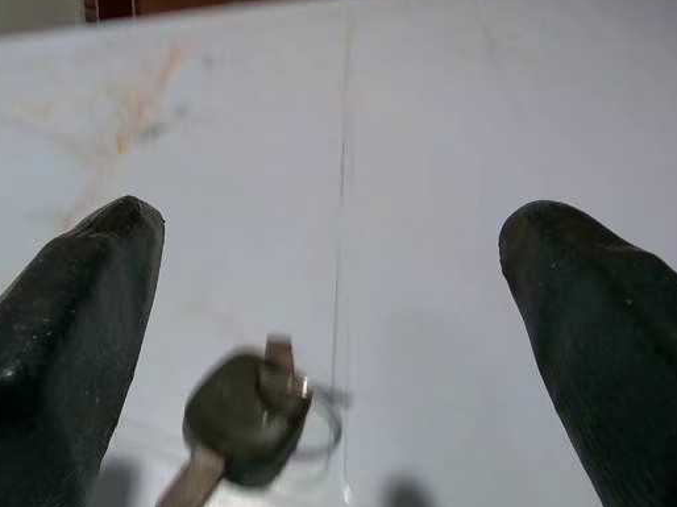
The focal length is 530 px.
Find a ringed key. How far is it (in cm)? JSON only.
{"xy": [246, 412], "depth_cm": 15.5}
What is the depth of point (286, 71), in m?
0.325
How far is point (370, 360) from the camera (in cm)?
18.7
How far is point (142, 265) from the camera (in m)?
0.090
